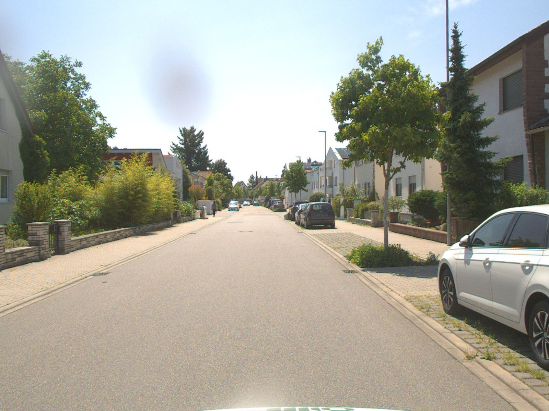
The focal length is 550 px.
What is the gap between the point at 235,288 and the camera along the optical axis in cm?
978

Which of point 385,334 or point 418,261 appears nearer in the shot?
point 385,334

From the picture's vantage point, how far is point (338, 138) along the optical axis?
1417 centimetres

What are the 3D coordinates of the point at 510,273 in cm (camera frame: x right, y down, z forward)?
(246, 67, 575)

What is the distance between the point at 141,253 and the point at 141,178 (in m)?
11.6

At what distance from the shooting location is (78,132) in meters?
33.9

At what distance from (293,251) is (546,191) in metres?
8.60

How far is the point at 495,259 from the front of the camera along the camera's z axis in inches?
242

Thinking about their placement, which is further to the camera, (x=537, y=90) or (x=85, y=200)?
(x=85, y=200)

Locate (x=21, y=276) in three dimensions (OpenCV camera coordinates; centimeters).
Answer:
(-537, 144, 1184)

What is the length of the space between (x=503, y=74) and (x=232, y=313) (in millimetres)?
17661

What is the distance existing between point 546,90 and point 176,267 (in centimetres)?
1325

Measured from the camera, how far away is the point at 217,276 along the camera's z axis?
11298 millimetres

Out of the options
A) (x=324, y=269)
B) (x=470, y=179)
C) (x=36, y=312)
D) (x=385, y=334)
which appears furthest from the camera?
(x=470, y=179)

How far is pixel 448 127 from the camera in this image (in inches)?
684

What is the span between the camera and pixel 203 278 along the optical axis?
10995mm

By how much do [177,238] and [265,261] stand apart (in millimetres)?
11254

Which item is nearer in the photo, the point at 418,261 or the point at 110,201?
the point at 418,261

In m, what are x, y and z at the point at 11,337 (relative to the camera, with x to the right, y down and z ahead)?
(-3.15, 1.51, 6.69)

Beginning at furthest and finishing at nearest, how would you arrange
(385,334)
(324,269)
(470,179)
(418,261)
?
(470,179)
(418,261)
(324,269)
(385,334)

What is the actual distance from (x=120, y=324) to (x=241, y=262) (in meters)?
6.78

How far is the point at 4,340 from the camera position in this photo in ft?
21.1

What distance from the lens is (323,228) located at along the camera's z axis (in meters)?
30.1
